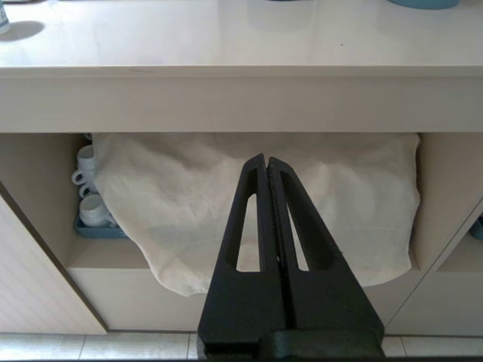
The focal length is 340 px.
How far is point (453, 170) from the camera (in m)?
0.642
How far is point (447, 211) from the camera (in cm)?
66.3
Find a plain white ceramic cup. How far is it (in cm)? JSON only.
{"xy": [94, 213], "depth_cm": 80.1}
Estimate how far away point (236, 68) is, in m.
0.418
